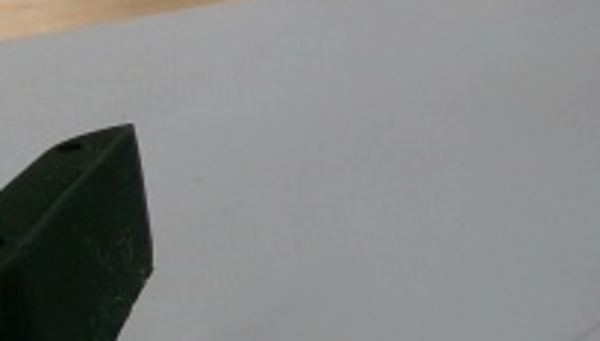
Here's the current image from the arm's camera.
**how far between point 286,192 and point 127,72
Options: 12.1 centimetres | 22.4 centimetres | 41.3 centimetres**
12.1 centimetres

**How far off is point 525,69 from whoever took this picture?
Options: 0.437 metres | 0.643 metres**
0.437 metres

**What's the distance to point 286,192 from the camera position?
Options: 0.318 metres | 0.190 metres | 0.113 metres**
0.318 metres

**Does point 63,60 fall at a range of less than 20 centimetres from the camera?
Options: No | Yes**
No

